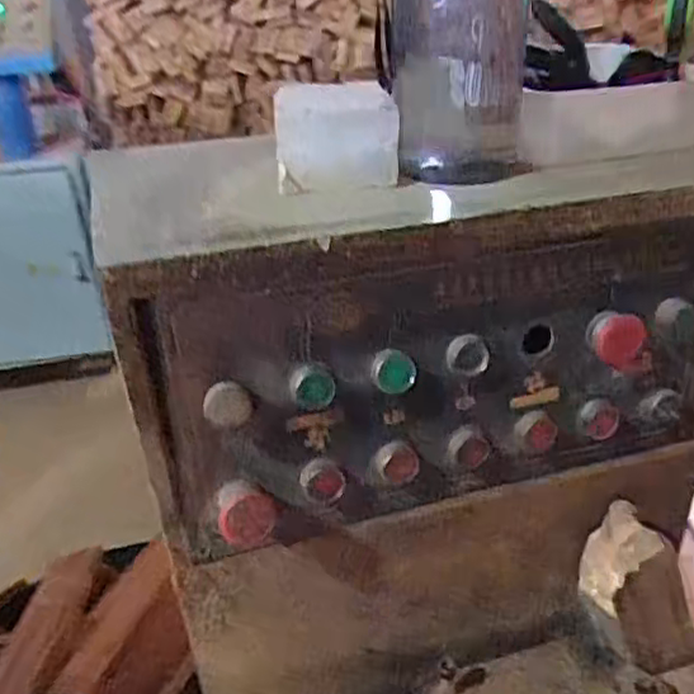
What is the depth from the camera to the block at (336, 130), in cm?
48.0
